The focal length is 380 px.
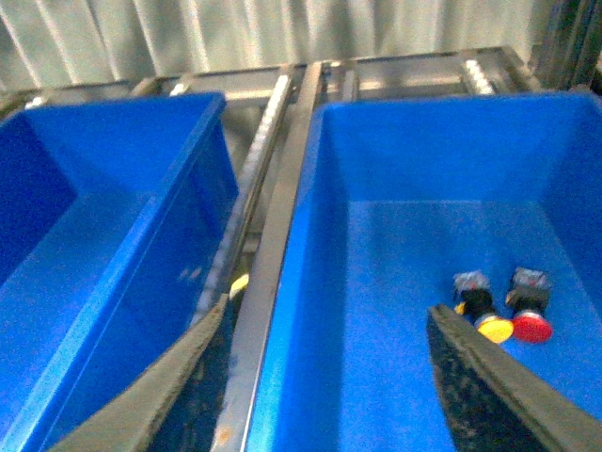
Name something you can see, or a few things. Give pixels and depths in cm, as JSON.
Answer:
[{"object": "yellow button", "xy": [485, 311], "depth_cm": 40.1}]

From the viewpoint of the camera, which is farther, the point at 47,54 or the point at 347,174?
the point at 47,54

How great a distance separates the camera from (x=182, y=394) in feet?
0.217

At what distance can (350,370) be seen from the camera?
1.321 ft

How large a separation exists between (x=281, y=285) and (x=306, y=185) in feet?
0.421

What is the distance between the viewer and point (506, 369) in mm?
72

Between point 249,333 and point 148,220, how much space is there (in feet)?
0.570

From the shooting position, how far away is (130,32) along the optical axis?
1.085 metres

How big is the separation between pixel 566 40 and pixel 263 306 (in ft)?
2.865

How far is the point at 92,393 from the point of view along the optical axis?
28.6cm

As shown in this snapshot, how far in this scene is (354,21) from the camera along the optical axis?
3.332 ft

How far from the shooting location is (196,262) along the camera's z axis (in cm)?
49.3

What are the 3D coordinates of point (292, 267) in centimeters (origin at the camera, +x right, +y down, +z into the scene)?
(-0.7, 3.0, 30.2)

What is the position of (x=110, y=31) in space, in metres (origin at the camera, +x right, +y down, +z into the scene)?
(-0.558, -0.584, 1.086)

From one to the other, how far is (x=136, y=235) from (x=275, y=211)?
0.287 metres

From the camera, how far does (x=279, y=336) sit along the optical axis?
10.02 inches

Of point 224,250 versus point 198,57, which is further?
point 198,57

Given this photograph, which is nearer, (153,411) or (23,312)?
(153,411)
